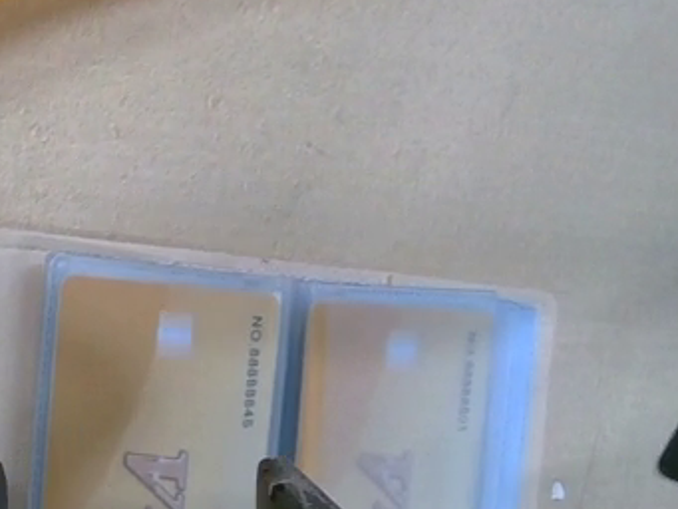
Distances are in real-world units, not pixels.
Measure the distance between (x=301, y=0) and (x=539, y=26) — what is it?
0.07 m

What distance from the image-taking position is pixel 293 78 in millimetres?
203

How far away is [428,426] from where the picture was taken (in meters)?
0.22

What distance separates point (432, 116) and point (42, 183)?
4.03 inches

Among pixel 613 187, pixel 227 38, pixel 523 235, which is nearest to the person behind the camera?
pixel 227 38

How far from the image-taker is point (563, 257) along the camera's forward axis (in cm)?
25.3

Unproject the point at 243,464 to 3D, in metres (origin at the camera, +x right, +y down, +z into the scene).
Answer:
(-0.021, 0.046, 0.184)

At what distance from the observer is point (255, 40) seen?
0.647 ft

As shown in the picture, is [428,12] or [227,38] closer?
[227,38]

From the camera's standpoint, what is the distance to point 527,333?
241 mm

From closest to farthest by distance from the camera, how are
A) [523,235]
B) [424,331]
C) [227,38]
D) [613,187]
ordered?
[227,38] < [424,331] < [523,235] < [613,187]

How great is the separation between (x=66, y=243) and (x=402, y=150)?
0.09m

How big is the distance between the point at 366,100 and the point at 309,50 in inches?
0.76

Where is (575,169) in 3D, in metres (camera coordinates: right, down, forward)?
(0.063, -0.022, 0.256)

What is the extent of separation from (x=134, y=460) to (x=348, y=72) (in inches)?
4.12

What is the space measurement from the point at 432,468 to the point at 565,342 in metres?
0.06

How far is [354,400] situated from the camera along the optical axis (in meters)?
0.20

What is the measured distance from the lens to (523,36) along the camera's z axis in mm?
244

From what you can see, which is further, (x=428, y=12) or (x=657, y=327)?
(x=657, y=327)

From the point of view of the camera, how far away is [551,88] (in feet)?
0.82

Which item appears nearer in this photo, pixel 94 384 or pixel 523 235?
pixel 94 384

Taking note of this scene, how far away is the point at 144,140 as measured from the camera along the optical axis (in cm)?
18.1

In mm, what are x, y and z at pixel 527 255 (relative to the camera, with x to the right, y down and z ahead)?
(49, 1, 245)
